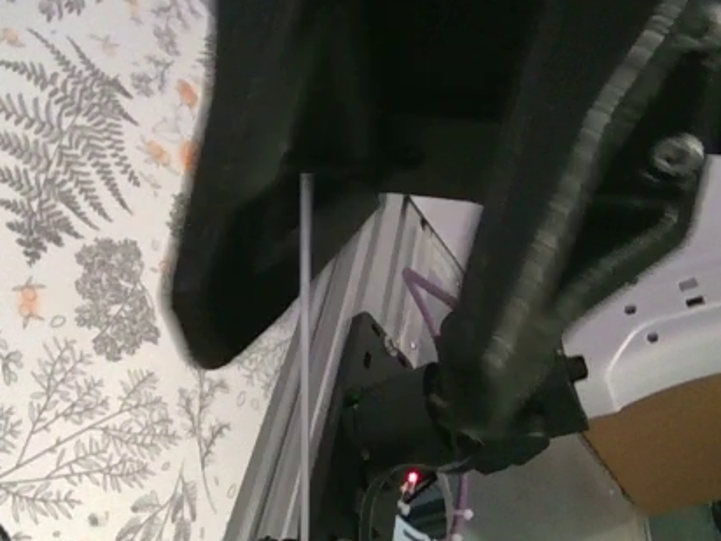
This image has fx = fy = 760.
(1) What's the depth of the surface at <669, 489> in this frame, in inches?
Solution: Around 36.2 in.
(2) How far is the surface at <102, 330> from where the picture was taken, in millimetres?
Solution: Maybe 351 mm.
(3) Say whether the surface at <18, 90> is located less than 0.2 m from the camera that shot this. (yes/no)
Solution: No.
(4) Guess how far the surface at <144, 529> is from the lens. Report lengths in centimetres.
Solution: I'd estimate 32.2 cm.
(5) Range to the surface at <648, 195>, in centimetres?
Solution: Approximately 12.5 cm.
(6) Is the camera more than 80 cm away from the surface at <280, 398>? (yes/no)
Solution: No.
